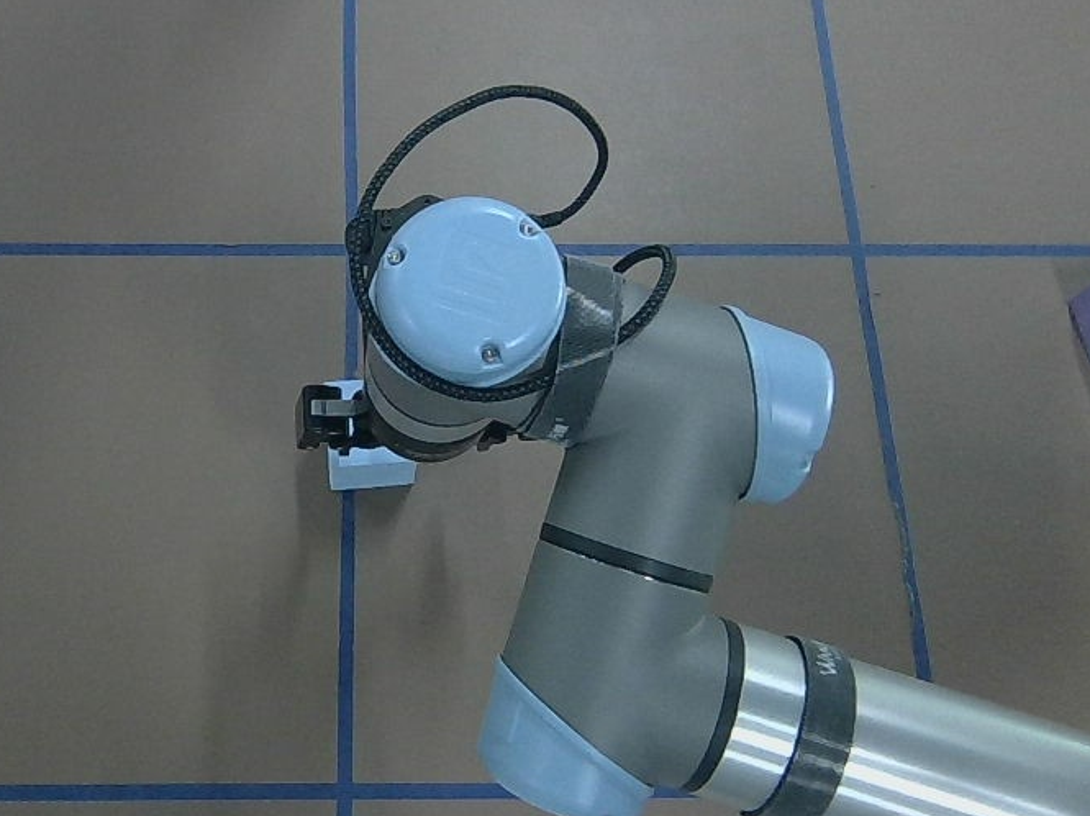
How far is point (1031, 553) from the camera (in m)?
0.821
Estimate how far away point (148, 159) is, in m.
0.929
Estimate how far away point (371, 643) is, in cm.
79.3
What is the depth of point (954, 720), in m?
0.466
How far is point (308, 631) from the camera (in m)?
0.794
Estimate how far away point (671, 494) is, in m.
0.462
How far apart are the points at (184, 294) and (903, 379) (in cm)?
55.0
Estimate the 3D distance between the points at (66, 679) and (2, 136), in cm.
43.9
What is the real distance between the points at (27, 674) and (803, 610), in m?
0.540
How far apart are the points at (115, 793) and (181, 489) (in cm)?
21.1
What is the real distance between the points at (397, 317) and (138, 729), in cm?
44.5
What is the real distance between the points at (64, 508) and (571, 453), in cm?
46.0
